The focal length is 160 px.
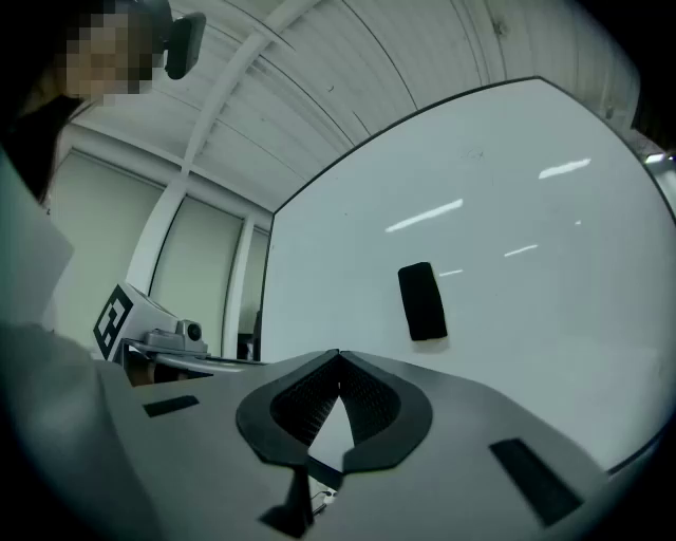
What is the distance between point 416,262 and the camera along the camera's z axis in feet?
0.901

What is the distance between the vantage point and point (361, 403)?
0.074 m

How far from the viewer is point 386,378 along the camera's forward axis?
0.206 ft

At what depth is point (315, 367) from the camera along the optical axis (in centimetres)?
7.8

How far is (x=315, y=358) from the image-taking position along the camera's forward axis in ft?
0.291

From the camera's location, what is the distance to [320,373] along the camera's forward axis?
79 millimetres

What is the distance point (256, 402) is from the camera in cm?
4.5

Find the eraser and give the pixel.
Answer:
(423, 302)

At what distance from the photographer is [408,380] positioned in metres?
0.059
